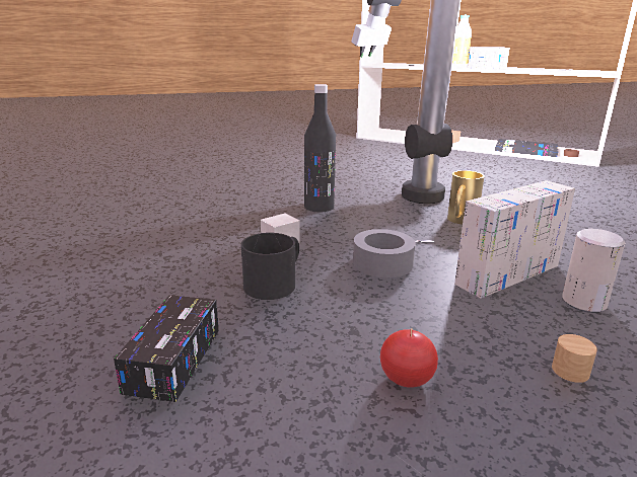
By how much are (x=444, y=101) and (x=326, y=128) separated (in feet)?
1.005

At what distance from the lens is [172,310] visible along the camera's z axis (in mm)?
656

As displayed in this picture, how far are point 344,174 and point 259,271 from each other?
77.3 centimetres

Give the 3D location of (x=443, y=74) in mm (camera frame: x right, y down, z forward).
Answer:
(297, -391, 1116)

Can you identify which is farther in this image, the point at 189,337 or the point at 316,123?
the point at 316,123

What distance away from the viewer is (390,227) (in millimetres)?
1086

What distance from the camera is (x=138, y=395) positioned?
578 millimetres

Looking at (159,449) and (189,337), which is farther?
(189,337)

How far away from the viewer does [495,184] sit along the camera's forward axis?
1396mm

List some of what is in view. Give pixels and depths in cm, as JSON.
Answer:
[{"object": "box", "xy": [512, 236], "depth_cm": 79.2}, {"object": "mug", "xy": [269, 268], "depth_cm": 76.6}]

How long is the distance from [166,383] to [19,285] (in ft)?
1.447

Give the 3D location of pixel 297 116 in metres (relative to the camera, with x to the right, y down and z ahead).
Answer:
(-0.110, -0.642, 2.466)

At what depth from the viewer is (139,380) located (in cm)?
56.7

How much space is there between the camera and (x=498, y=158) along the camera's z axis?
1.687m

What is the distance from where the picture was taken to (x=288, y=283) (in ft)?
2.611

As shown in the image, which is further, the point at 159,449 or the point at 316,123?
the point at 316,123

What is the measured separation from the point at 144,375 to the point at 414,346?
0.324 m

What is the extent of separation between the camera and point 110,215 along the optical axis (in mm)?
1136
